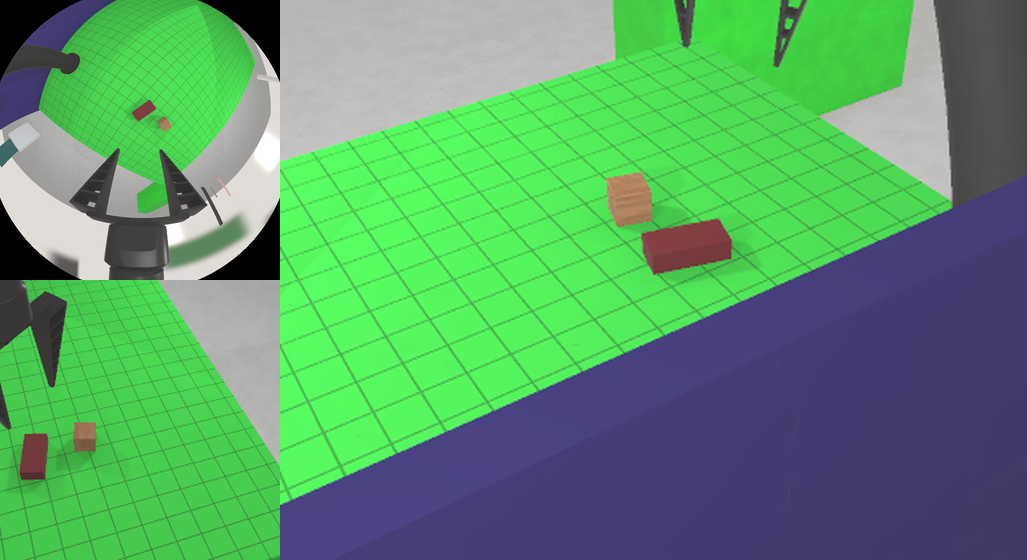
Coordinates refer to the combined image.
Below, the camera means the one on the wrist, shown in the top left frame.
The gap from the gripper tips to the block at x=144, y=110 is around 6.9 inches.
